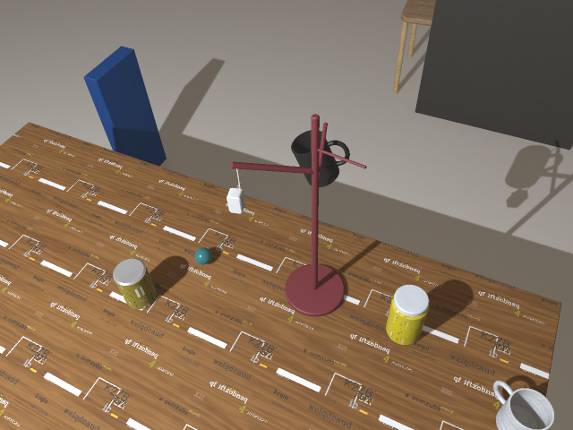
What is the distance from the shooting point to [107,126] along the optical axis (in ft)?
7.185

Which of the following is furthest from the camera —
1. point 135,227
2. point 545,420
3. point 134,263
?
point 135,227

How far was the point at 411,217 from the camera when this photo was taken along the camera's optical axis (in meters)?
2.296

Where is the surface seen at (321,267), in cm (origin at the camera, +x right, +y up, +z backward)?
(8.5, -12.6, -122.9)

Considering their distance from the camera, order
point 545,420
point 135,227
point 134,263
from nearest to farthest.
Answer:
point 545,420, point 134,263, point 135,227

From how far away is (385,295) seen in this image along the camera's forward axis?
1.189 metres

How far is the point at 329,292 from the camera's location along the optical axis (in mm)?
1183

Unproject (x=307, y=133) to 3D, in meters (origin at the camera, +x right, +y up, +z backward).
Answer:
(0.044, 0.170, -1.059)

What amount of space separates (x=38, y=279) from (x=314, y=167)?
801 millimetres

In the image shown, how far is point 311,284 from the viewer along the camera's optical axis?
1.199 m

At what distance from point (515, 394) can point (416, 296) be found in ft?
0.814

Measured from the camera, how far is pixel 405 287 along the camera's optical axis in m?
1.044

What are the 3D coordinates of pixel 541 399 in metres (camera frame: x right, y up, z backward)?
(0.469, -0.341, -0.951)

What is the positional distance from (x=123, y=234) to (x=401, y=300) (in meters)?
0.745

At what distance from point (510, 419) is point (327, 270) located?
1.590 ft

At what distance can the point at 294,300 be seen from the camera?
1.172 metres

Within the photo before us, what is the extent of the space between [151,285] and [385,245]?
1.896ft

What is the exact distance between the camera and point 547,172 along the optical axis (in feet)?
8.010

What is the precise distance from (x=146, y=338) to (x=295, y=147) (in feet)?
1.775

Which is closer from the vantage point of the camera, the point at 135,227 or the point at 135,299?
the point at 135,299

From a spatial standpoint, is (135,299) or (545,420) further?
(135,299)

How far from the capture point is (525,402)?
3.248 ft
